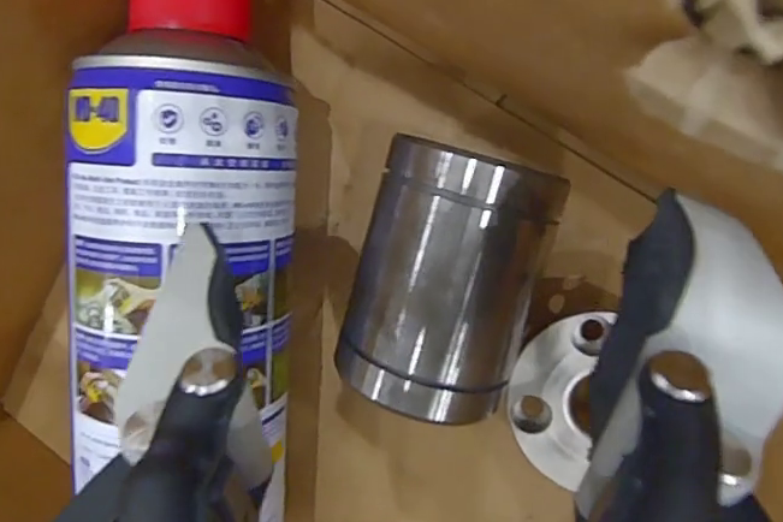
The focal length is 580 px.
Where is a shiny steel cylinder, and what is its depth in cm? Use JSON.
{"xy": [448, 278], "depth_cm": 14.2}
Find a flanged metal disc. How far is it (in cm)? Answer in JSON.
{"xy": [550, 396], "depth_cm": 16.5}
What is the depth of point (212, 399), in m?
0.085
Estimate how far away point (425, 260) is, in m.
0.143
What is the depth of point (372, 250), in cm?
15.4
